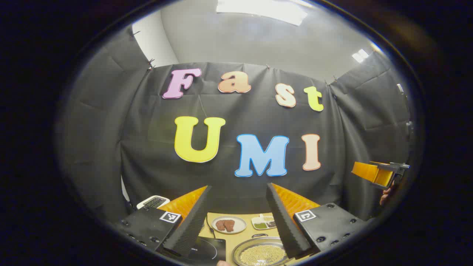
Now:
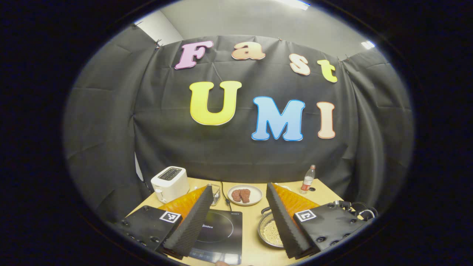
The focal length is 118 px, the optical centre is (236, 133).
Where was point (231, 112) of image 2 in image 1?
[215, 150]
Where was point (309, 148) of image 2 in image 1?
[294, 181]
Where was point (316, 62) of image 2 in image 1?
[303, 90]
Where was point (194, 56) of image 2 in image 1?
[182, 85]
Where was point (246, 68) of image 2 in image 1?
[231, 103]
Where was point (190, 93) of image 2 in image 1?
[175, 127]
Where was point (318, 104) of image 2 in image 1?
[303, 137]
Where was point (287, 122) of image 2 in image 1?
[271, 158]
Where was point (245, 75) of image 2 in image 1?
[229, 110]
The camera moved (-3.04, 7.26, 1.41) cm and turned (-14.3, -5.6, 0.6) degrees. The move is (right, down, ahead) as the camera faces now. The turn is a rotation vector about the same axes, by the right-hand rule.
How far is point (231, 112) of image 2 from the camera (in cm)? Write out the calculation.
In image 1: (215, 150)
Lens distortion: small
Corrected for the turn = (215, 150) rotated by (14.3, 5.6, -0.6) degrees = (227, 120)
Parallax in y = 120 − 112 = 8 px, too small to triangulate
Estimated depth ≈ 67.1 cm
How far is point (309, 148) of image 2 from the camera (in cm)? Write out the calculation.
In image 1: (294, 181)
Lens distortion: too large to triangulate
Estimated depth ≈ 66.3 cm
